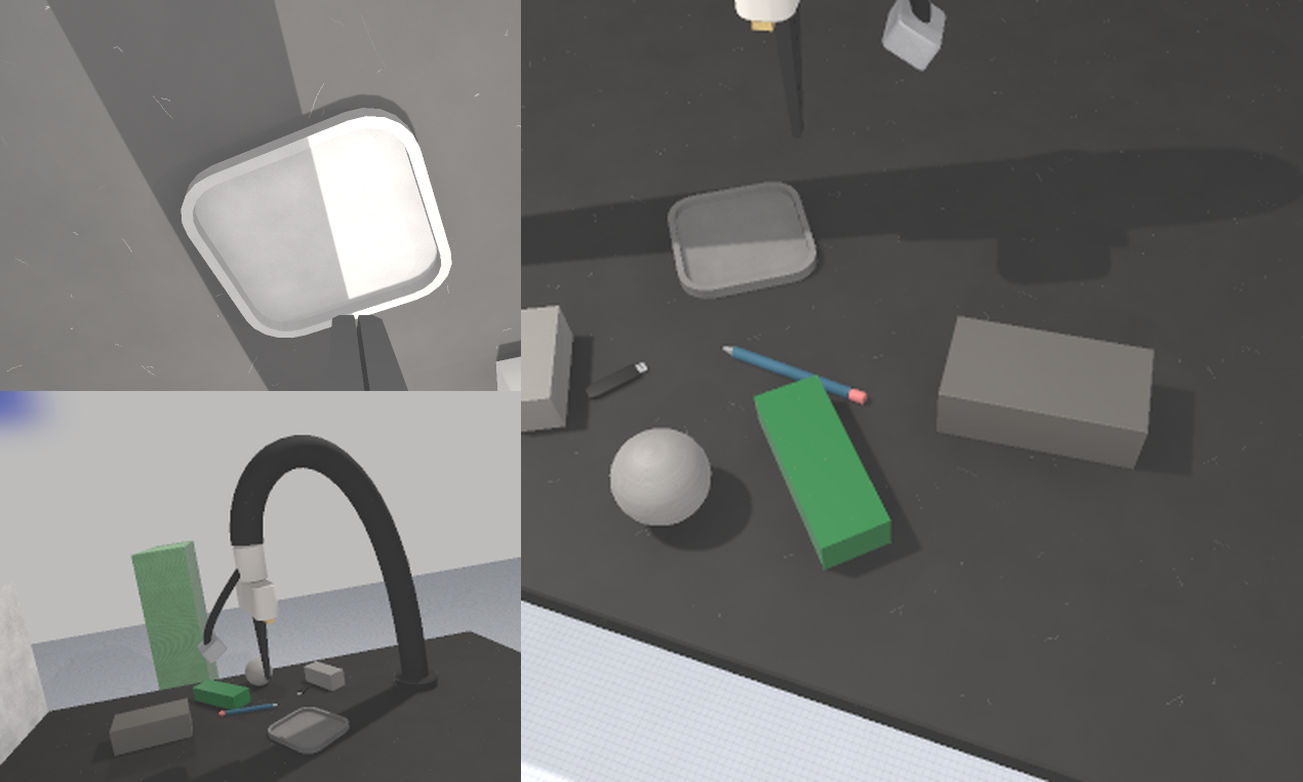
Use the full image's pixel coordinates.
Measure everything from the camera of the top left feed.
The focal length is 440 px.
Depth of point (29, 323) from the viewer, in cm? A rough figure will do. 28cm
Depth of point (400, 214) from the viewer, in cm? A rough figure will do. 23cm
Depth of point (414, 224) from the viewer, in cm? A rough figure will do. 23cm
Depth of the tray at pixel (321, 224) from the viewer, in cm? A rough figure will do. 23cm
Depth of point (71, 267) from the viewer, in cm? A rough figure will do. 25cm
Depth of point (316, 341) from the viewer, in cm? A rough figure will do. 28cm
